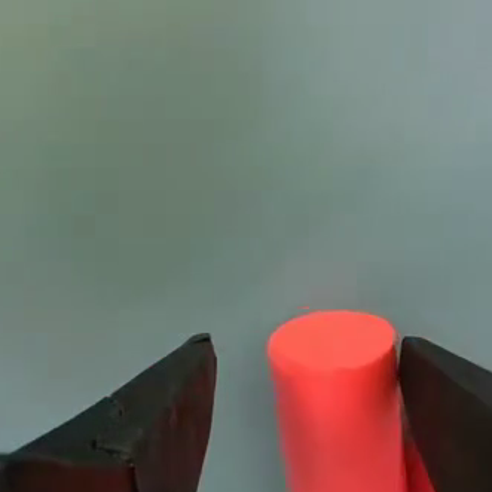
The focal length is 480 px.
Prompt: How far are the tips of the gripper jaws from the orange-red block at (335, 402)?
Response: roughly 0.6 inches

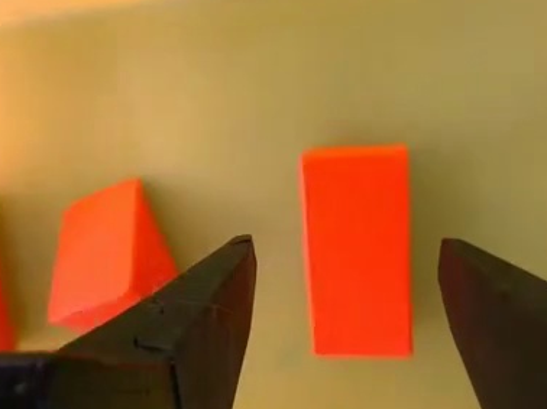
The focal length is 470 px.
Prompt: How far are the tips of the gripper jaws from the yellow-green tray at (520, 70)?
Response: roughly 2.7 inches

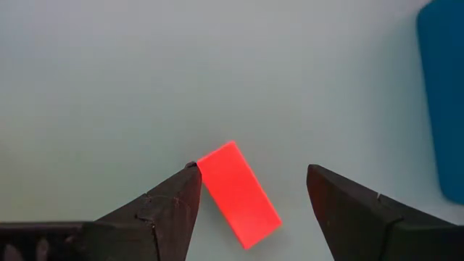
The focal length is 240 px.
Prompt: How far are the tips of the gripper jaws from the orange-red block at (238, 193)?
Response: roughly 1.3 inches

